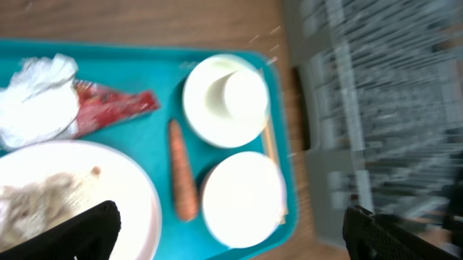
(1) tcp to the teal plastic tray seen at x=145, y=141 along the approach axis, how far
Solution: About 19 cm.
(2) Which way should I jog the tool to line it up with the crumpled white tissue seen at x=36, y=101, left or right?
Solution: Should be left.
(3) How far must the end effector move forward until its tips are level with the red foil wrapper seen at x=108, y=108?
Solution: Around 18 cm to go.
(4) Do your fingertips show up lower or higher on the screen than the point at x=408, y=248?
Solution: In the camera image, the fingertips appear higher than the point at x=408, y=248.
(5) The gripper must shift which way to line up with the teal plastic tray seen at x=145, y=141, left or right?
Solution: Hmm, left.
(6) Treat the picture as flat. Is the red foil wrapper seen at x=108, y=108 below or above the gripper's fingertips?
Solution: The red foil wrapper seen at x=108, y=108 appears above the gripper's fingertips in the picture.
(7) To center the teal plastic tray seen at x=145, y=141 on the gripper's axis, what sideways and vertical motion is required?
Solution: It's 11 cm left and 7 cm down in the gripper's frame.
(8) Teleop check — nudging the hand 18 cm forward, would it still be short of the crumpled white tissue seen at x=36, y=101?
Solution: no
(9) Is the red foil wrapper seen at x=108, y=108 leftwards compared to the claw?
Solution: yes
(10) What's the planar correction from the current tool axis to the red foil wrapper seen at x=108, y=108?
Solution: To line the gripper up with the red foil wrapper seen at x=108, y=108 in its own frame, it should move 14 cm left and 2 cm down.
